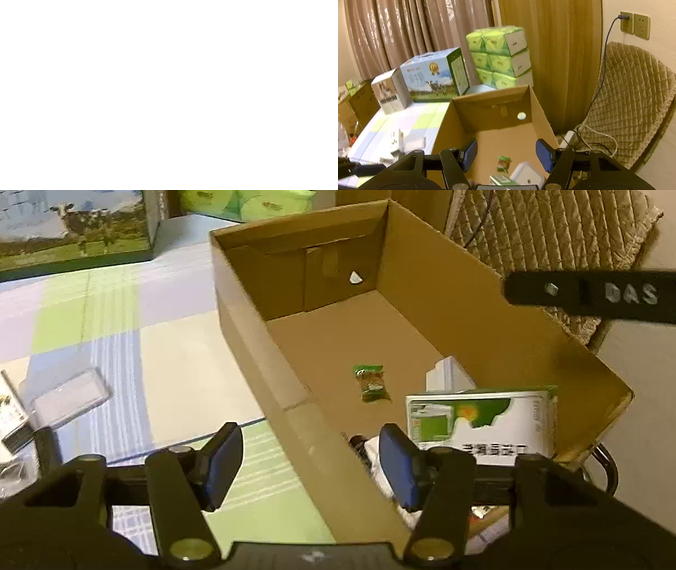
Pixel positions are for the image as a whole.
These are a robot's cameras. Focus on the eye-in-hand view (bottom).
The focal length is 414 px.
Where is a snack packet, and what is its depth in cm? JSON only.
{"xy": [371, 383], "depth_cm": 40.2}
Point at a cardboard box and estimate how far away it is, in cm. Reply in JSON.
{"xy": [440, 289], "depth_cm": 42.2}
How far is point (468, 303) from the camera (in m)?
0.388
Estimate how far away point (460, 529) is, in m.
0.065
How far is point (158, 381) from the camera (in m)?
0.402
